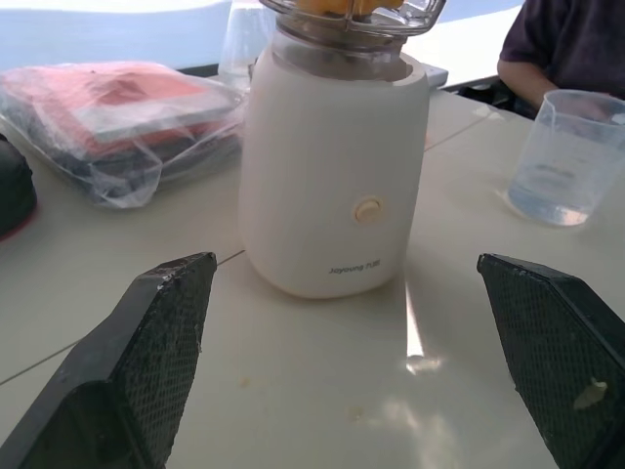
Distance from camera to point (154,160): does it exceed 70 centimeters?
no
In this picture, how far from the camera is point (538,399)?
Point (538,399) sits about 7.5 centimeters away.
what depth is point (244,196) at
The depth is 28.7 centimeters.
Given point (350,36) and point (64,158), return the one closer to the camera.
Point (350,36) is in front.
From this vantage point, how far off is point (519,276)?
Somewhere near 8.4 centimeters.
